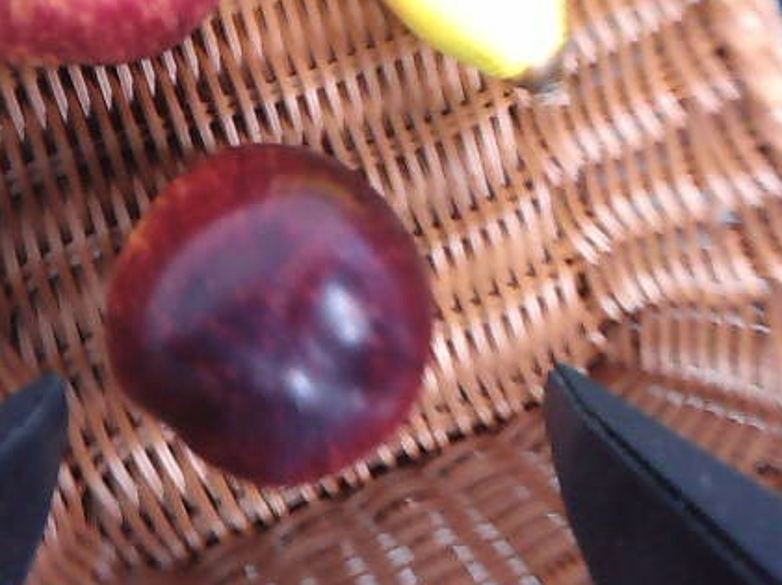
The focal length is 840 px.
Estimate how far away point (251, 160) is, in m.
0.150
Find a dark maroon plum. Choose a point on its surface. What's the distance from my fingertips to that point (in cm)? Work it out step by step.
Where the fingertips would meet: at (316, 393), depth ≈ 12.3 cm
Dark maroon plum: at (272, 301), depth ≈ 13.7 cm
Ahead = object depth - fingertip depth = 13.7 - 12.3 = 1.4 cm
Right of the fingertips ≈ -0.7 cm
Down from the fingertips ≈ -1.2 cm
Total distance = √(ahead² + right² + down²) = √(1.4² + (-0.7)² + (-1.2)²) = 2.0 cm
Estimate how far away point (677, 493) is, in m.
0.086
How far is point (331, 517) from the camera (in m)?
0.189
